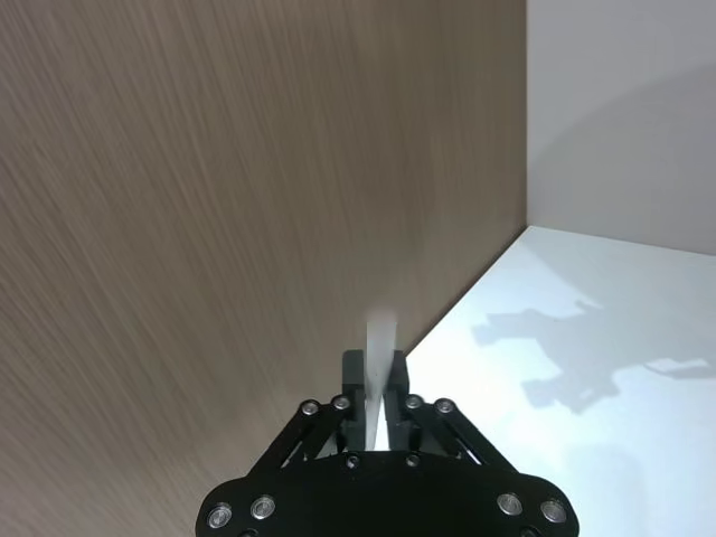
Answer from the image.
### Tell me which of the spot at (402, 111) and the spot at (556, 43) sits nearer to the lens.
the spot at (402, 111)

### Tell me which of the spot at (517, 265) and the spot at (558, 464) sits nearer to the lens.
the spot at (558, 464)

### Tell me which of the spot at (161, 395) and the spot at (180, 97) sits nearer to the lens.
the spot at (180, 97)

### camera to the spot at (593, 444) distance pls
38.6 centimeters

### Distance of the spot at (517, 265) relative to the spot at (556, 43)?
29.2 centimeters

